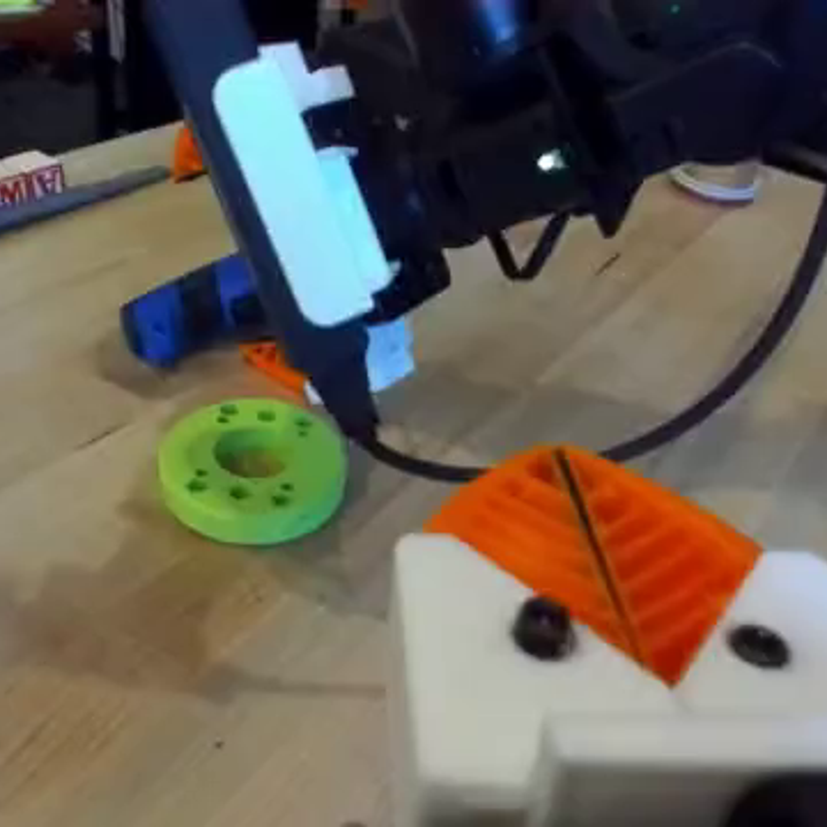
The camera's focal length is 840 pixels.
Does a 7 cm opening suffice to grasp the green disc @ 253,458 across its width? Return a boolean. false
